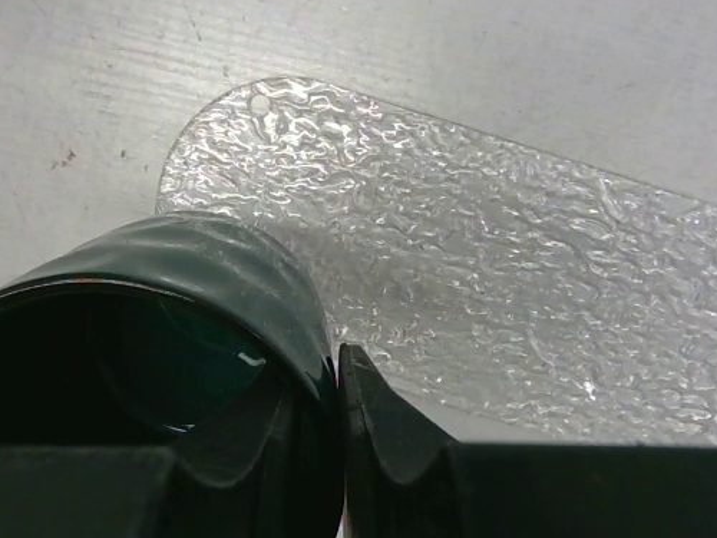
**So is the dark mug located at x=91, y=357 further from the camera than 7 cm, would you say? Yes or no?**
yes

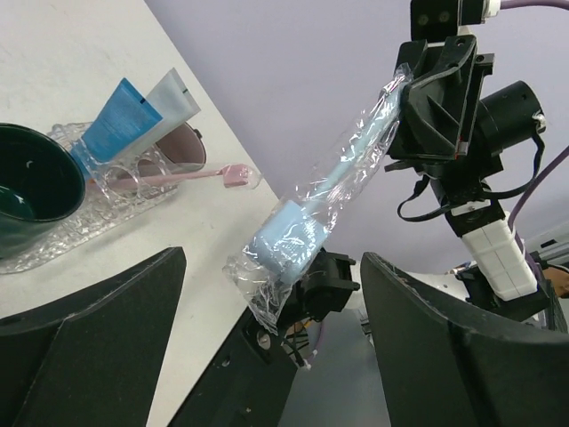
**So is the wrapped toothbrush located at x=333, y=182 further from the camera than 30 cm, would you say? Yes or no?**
no

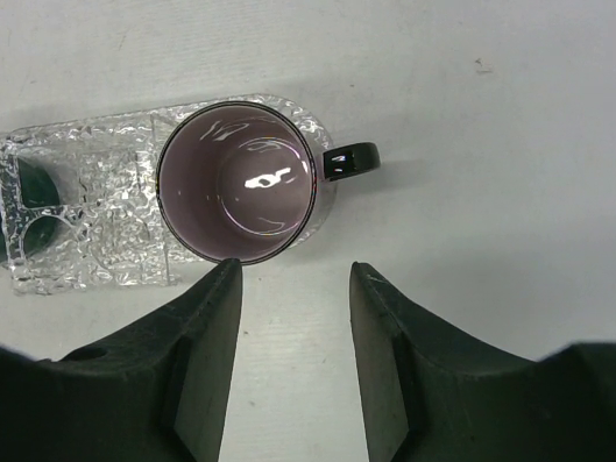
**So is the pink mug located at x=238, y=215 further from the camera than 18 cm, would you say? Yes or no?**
yes

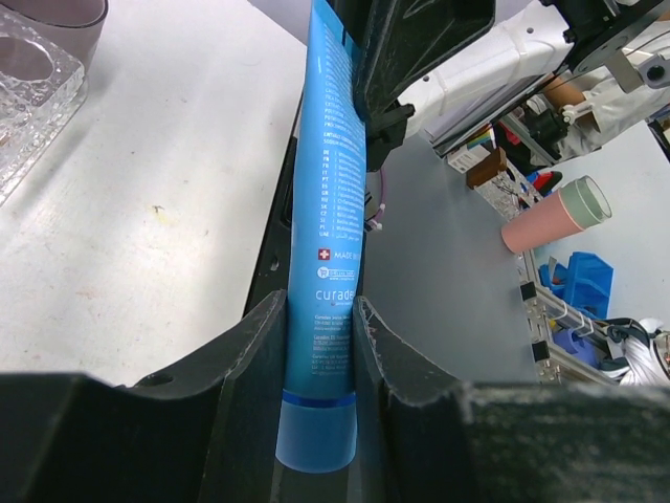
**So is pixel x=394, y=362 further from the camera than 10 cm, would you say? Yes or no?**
no

